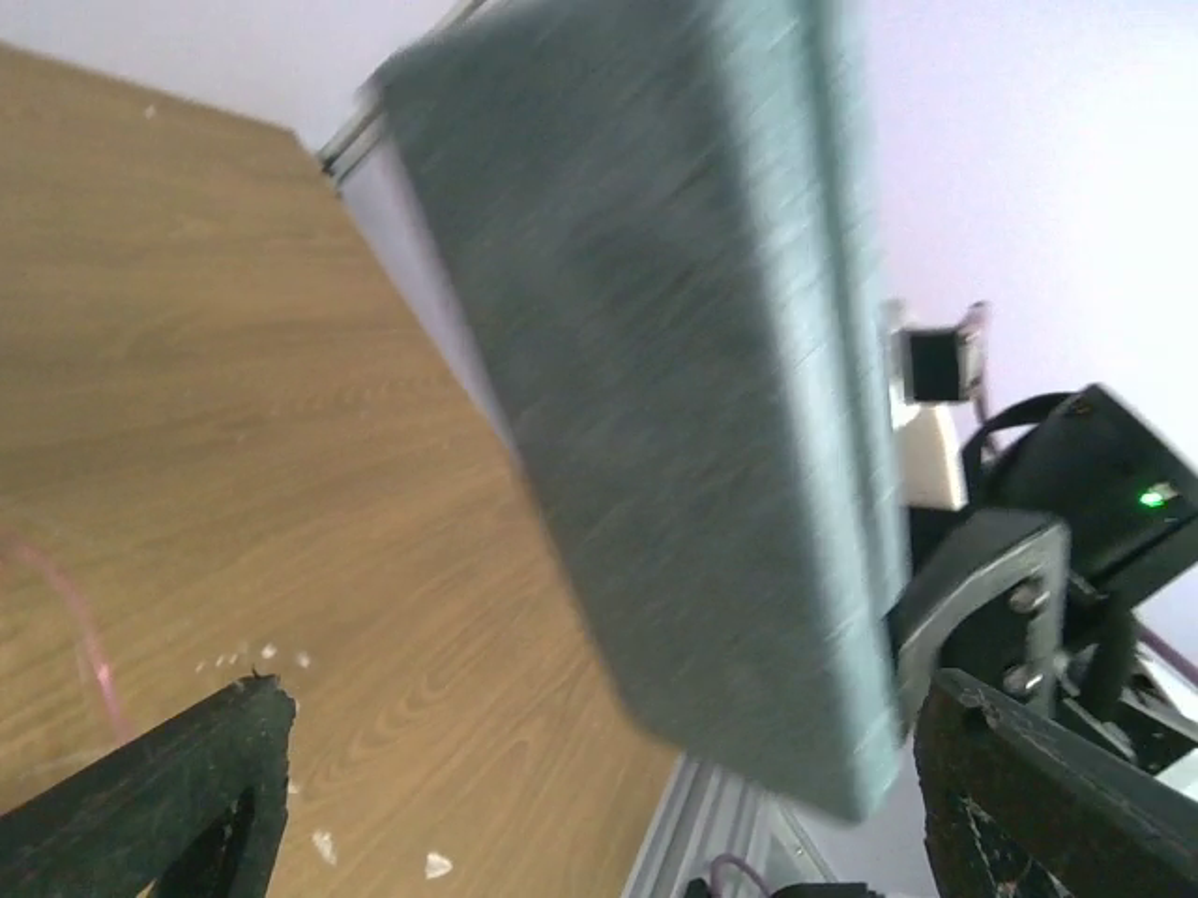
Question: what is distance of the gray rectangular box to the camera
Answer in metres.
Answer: about 0.099 meters

